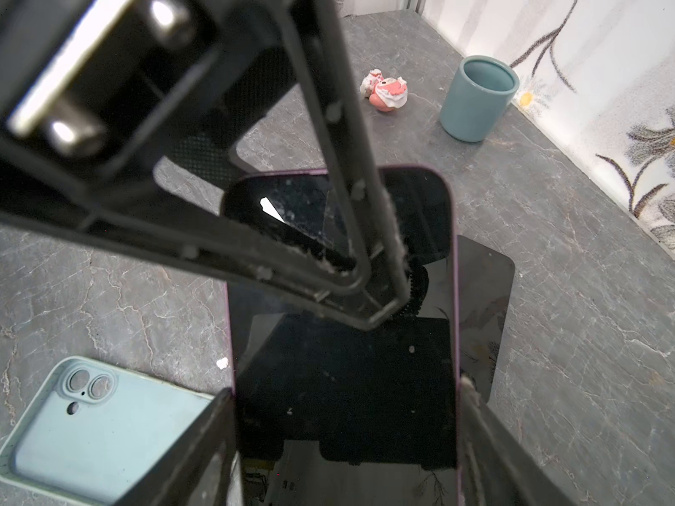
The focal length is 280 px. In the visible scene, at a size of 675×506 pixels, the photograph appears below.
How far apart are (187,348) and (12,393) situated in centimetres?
12.1

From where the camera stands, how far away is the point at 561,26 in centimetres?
39.0

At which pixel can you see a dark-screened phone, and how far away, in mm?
[345,372], 91 mm

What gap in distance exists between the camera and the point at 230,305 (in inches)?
3.62

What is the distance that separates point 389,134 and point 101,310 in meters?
0.364

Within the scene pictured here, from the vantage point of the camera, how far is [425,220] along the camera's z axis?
86mm

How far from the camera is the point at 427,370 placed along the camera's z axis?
0.293ft

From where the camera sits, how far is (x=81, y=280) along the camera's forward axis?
0.865 feet

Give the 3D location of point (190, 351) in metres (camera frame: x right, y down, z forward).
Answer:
(-0.122, 0.077, 0.245)

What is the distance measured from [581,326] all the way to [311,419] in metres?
0.317

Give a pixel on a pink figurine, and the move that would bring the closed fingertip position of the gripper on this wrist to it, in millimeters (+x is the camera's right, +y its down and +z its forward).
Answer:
[387,92], offset (65, -246, 273)

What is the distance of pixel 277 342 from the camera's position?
0.092 meters

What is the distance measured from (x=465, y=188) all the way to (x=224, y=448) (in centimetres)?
35.3

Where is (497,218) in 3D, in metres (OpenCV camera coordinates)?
(0.191, -0.039, 0.336)

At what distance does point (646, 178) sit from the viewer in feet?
1.193

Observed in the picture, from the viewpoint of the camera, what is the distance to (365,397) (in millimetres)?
92

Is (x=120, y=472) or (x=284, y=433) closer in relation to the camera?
(x=284, y=433)

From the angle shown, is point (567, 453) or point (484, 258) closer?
point (567, 453)

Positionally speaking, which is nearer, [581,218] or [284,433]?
[284,433]
